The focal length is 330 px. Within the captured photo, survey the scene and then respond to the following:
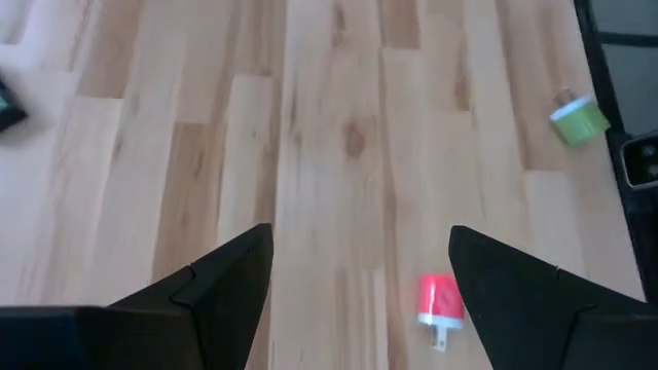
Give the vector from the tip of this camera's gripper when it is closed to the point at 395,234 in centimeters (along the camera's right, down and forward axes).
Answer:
(4.2, 2.0, 16.4)

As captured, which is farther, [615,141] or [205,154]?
[615,141]

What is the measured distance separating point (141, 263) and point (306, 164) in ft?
0.48

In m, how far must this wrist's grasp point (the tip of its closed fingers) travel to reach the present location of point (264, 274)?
0.03

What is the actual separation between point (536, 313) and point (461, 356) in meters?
0.22

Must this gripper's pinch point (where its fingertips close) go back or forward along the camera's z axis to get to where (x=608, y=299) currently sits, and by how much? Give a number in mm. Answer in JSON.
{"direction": "back", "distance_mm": 48}

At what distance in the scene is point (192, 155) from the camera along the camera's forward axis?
27.2 cm

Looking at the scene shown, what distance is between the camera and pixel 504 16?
1.169ft

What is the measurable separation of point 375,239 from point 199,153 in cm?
16.0

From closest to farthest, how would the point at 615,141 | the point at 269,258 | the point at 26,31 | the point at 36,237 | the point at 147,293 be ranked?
the point at 147,293, the point at 269,258, the point at 36,237, the point at 26,31, the point at 615,141

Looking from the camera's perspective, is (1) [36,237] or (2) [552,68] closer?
(1) [36,237]

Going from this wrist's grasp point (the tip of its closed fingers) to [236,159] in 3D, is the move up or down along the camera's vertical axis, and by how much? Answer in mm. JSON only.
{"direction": "up", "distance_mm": 42}

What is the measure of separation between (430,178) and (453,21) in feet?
0.59

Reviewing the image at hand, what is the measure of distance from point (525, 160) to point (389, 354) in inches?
8.34

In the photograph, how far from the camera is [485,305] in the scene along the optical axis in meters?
0.09

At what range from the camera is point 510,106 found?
323 millimetres

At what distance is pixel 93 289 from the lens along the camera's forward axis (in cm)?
23.6

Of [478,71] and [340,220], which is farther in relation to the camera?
[478,71]

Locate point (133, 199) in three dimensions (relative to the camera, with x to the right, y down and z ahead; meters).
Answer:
(-0.154, 0.010, 0.257)

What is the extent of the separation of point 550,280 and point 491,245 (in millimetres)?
20

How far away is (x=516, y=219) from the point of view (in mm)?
290

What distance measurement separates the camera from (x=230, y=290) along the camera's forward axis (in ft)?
0.24

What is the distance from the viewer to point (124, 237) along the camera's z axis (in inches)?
9.78

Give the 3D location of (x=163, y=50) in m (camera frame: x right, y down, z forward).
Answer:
(-0.150, -0.122, 0.296)

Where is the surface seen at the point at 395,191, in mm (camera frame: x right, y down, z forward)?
(55, 4, 284)

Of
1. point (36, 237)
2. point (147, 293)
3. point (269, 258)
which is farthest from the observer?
point (36, 237)

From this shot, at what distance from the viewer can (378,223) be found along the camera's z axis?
0.900ft
